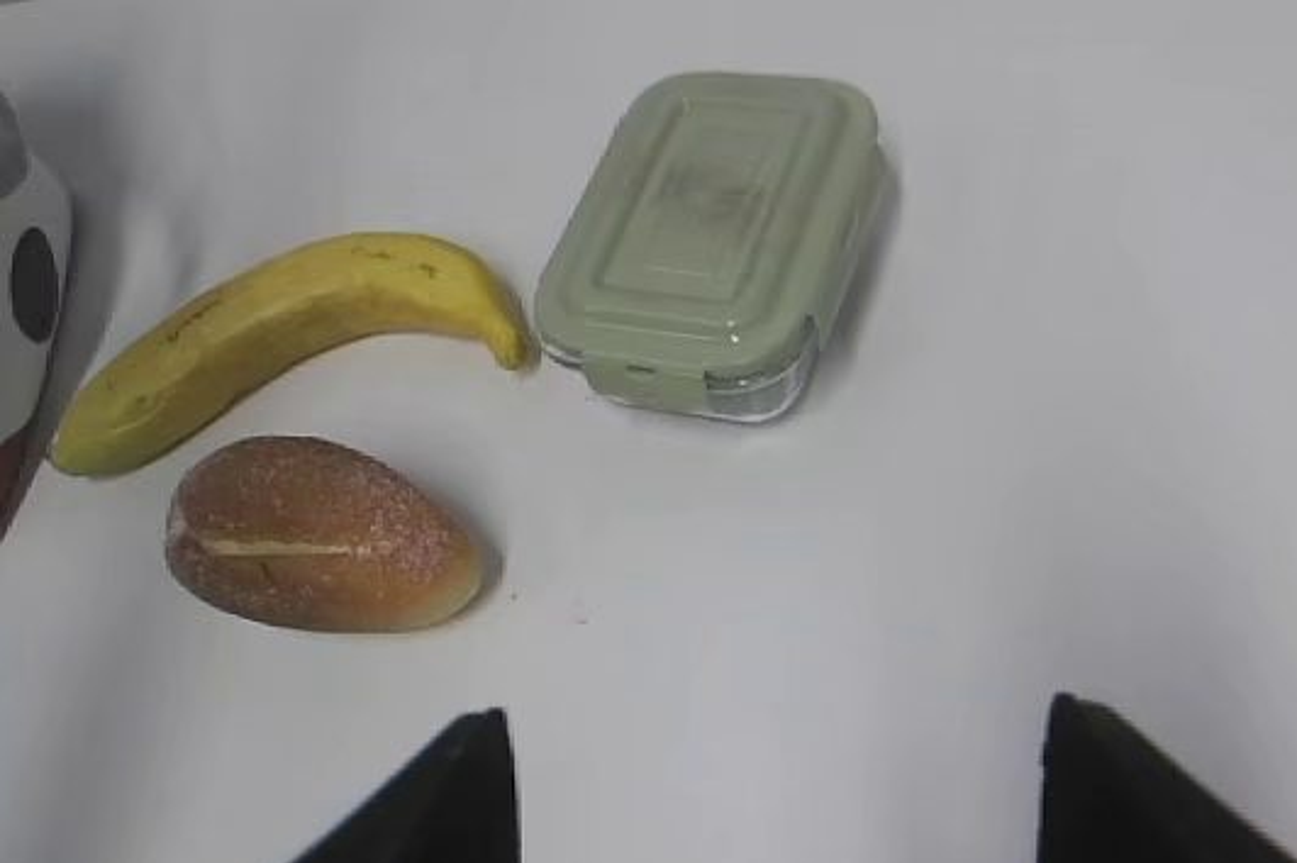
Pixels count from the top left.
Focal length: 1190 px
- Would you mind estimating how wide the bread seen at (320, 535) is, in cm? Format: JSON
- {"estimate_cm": 6.0}
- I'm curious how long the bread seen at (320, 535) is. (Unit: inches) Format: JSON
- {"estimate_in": 4.1}
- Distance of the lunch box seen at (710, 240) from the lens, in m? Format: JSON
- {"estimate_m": 0.412}
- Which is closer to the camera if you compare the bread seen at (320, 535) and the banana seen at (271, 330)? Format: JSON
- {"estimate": "bread"}
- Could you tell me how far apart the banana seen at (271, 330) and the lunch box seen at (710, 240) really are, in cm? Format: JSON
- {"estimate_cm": 18.9}
